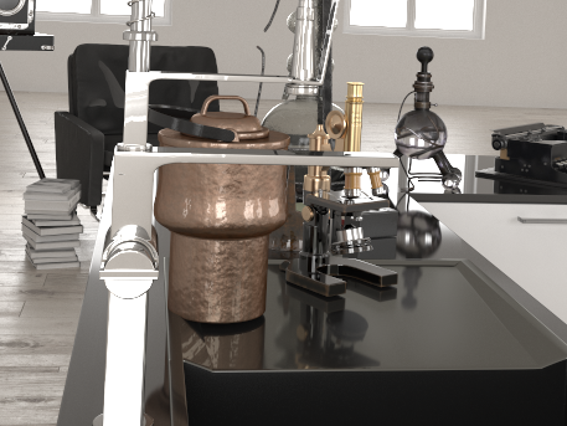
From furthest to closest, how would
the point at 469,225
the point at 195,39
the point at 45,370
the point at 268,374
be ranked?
1. the point at 195,39
2. the point at 45,370
3. the point at 469,225
4. the point at 268,374

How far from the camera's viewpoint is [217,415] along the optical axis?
1289mm

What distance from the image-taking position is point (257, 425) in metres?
1.30

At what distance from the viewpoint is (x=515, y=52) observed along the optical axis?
1338cm

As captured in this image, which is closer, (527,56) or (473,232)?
(473,232)

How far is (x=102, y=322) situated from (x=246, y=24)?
38.5 ft

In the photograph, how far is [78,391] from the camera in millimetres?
1177

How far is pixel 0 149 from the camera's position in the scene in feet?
27.7

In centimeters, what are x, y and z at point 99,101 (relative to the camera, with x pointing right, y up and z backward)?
(-99, 60, -593)

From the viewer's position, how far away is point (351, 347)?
4.49ft

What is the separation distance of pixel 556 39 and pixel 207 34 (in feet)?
14.2

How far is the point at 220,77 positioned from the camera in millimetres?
1028

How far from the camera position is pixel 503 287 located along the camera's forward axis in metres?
1.64

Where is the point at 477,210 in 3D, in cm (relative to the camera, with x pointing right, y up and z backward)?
(42, 1, -240)

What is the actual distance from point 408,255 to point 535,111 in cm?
1172

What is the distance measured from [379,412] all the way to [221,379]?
7.4 inches

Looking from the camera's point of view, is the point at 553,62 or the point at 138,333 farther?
the point at 553,62

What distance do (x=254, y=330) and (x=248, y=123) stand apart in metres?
0.26

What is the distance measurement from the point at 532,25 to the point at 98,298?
493 inches

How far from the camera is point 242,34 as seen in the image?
42.4 feet

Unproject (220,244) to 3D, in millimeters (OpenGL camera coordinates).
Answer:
(-78, -37, -1394)

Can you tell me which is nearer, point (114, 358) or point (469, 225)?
point (114, 358)

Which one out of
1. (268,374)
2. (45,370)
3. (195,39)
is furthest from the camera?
(195,39)
